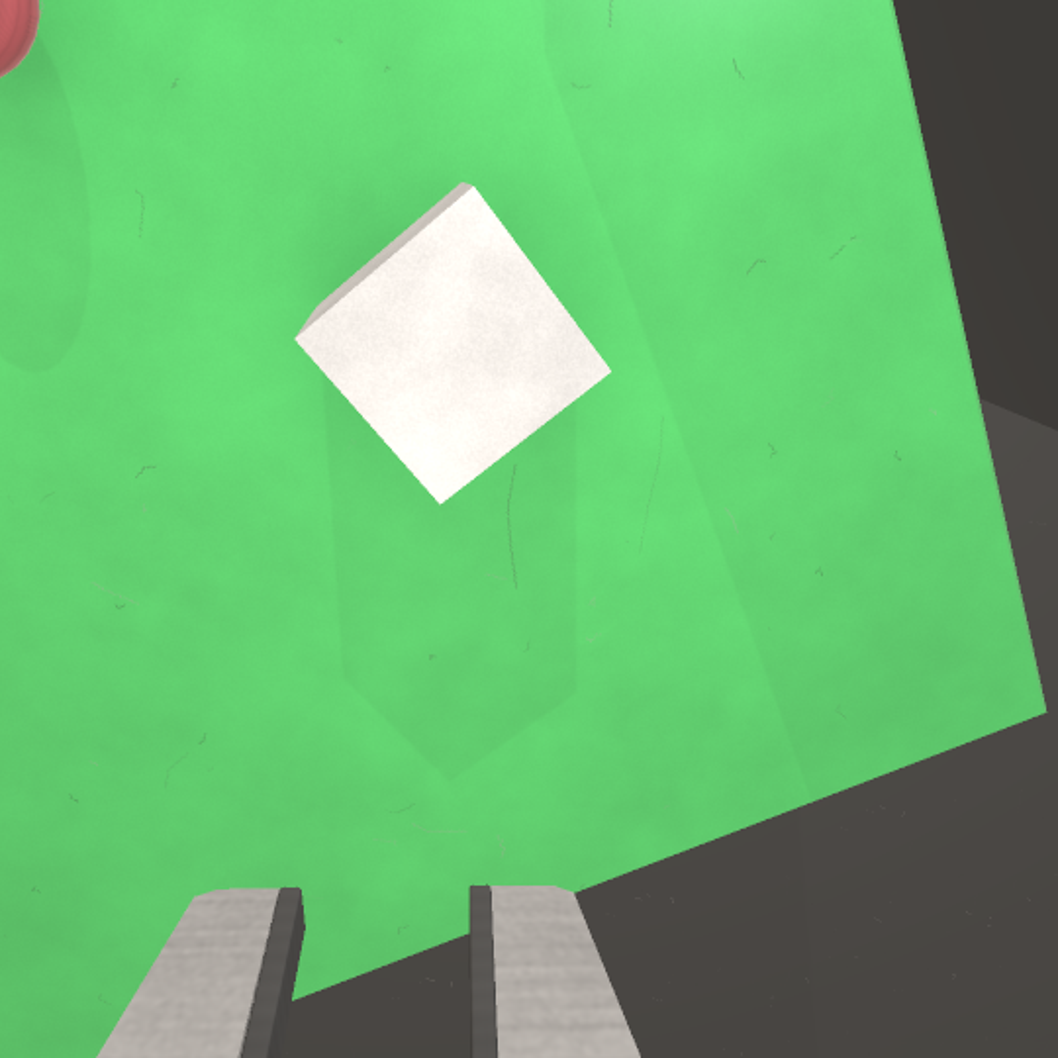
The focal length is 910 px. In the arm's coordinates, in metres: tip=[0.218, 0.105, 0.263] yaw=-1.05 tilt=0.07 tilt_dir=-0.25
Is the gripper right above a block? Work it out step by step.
Block: at (451, 343)
Where the gripper would land: (405, 406)
Offset right in the picture ≈ 0.013 m
Offset up in the picture ≈ 0.016 m
Picture right, in the arm's axes = (cos(yaw), sin(yaw)) = (cos(-1.05), sin(-1.05)) = (0.498, -0.867)
Picture up, in the arm's axes = (-sin(yaw), cos(yaw)) = (0.867, 0.498)
Move = offset right × picture right + offset up × picture up = 0.013 × (0.498, -0.867) + 0.016 × (0.867, 0.498) = (0.020, -0.003) m
Goal = tip + move = (0.218, 0.105) + (0.020, -0.003) = (0.238, 0.102) m
Length of the move = √(0.020² + (-0.003)²) = 0.02022 m
Lined up (within 0.02 m)? 0.02022 ≥ 0.02, so no
